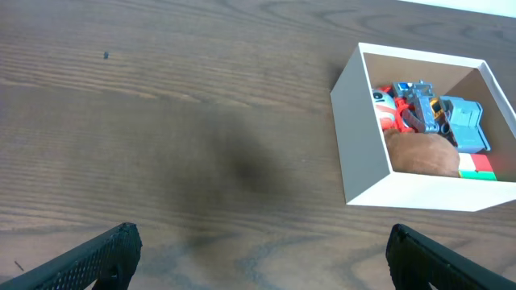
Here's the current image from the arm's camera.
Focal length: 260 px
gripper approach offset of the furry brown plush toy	17.8cm
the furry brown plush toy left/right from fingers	right by 17.8cm
